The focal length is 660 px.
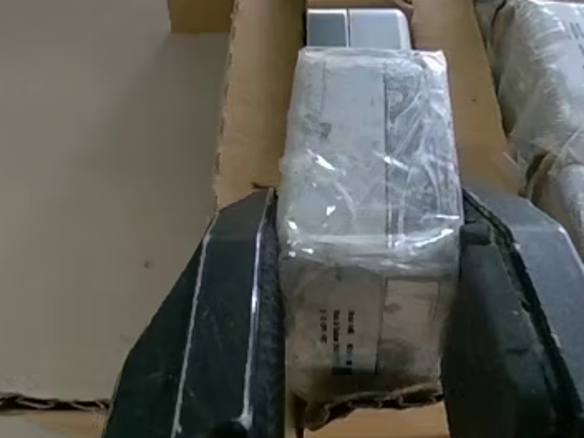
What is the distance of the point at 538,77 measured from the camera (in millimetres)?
135

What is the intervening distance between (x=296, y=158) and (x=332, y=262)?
0.018 metres

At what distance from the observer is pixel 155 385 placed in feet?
0.207

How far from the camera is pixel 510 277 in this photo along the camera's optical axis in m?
0.071

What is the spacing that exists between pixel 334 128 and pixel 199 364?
1.65 inches

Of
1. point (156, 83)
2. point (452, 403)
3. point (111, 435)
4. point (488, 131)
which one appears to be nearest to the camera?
point (111, 435)

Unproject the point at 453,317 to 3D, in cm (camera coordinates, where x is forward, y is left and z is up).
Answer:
(8.2, -2.0, -1.2)

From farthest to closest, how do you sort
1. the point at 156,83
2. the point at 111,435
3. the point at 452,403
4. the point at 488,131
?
the point at 156,83
the point at 488,131
the point at 452,403
the point at 111,435

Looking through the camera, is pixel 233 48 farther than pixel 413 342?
Yes

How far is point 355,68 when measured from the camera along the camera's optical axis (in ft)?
0.334

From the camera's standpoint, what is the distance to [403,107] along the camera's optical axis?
9.5 cm

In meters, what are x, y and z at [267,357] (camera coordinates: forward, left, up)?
(0.068, 0.002, -0.014)

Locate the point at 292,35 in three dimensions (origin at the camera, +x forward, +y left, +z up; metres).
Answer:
(0.160, 0.000, 0.046)

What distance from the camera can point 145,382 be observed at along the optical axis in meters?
0.064

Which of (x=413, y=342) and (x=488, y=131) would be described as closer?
(x=413, y=342)

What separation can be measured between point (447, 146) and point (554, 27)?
0.073m

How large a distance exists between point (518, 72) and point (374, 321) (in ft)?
0.268

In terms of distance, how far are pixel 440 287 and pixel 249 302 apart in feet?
0.079

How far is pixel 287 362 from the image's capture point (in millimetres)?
92

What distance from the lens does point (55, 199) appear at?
172mm

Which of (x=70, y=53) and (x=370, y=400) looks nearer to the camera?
(x=370, y=400)

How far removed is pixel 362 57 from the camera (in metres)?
0.104

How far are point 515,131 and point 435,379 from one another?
66mm
